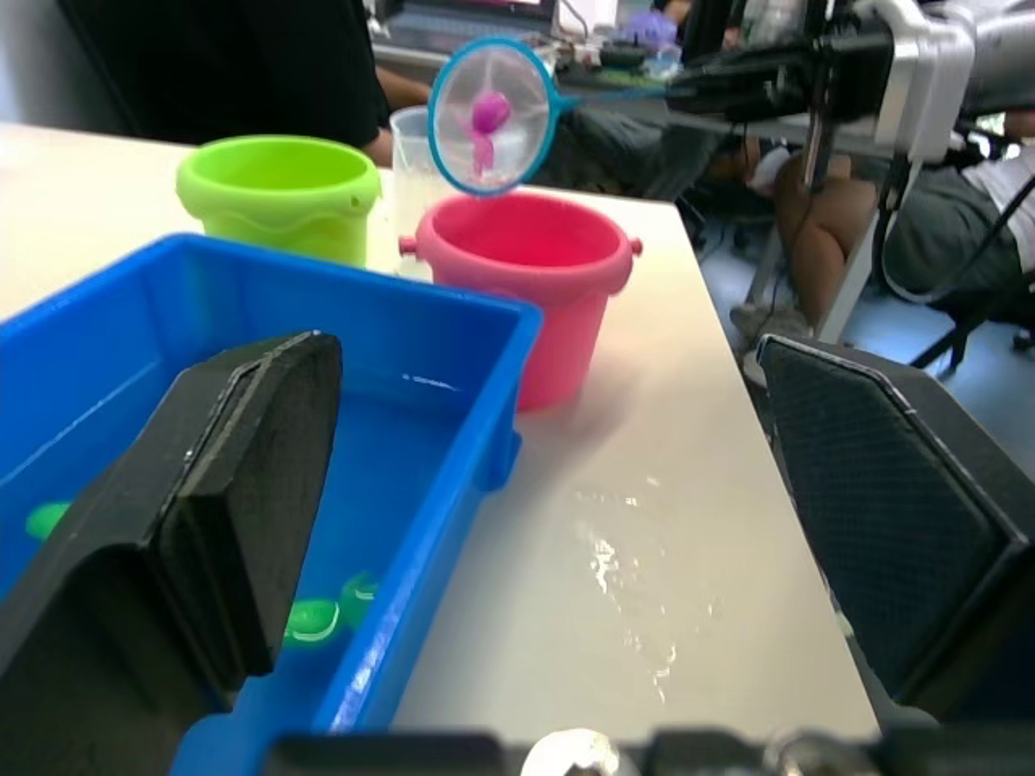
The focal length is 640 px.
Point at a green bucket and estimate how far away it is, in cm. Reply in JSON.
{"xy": [296, 194], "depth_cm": 33.7}
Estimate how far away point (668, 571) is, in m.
0.264
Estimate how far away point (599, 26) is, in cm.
134.1
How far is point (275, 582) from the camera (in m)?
0.069
